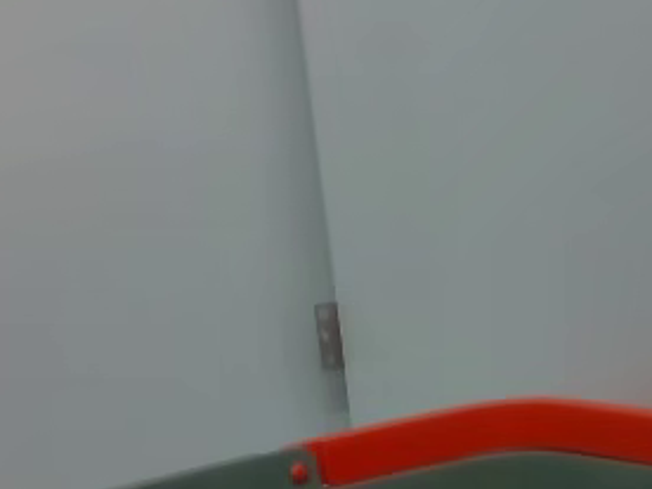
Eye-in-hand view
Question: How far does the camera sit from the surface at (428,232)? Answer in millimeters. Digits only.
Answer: 763

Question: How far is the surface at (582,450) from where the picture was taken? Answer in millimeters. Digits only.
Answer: 630

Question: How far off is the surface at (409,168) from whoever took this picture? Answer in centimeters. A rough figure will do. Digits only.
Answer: 77

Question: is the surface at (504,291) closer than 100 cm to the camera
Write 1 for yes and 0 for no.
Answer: 1

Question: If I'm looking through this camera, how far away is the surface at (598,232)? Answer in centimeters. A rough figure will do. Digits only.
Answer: 65

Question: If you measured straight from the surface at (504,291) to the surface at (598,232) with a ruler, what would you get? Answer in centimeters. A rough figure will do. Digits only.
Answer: 8

